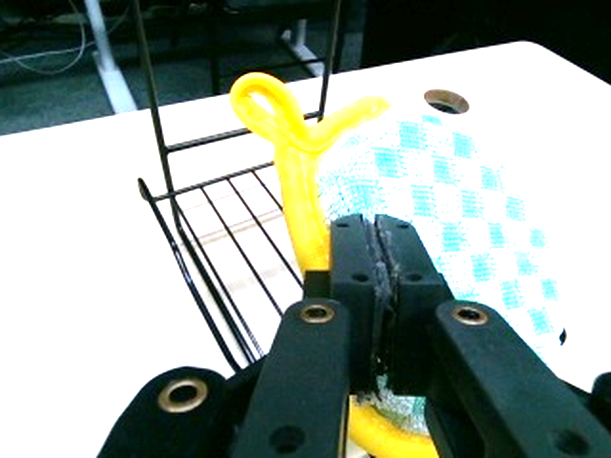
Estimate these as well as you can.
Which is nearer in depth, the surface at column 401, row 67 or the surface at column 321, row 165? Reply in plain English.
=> The surface at column 321, row 165, it seems.
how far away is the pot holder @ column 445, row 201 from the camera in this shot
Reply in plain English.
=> It's about 12.3 centimetres away.
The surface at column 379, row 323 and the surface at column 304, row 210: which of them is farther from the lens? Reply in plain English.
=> The surface at column 304, row 210 is farther.
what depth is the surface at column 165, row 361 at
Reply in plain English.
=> Depth: 22.3 centimetres.
